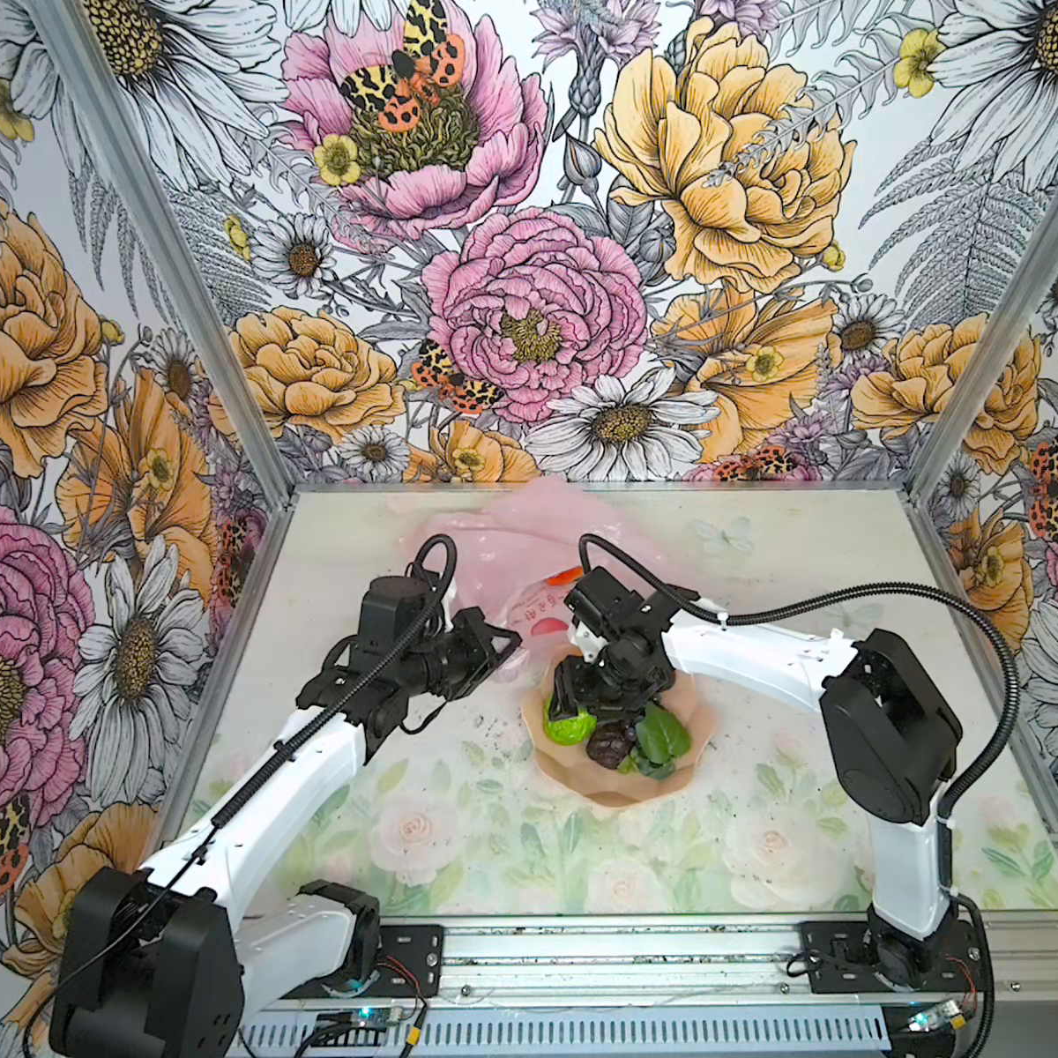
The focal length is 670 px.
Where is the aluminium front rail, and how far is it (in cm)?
(624, 966), 76.2 cm
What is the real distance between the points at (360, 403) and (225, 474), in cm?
24.7
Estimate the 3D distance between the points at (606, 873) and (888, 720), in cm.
44.8
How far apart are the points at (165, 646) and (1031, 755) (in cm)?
123.8
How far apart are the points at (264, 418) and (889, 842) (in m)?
1.12
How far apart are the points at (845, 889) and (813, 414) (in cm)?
74.9
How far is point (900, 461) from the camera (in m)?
1.27
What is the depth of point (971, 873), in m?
0.82
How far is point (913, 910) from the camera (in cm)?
62.2
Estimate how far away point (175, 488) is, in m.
0.96
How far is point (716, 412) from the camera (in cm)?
116.7
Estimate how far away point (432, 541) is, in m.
0.73
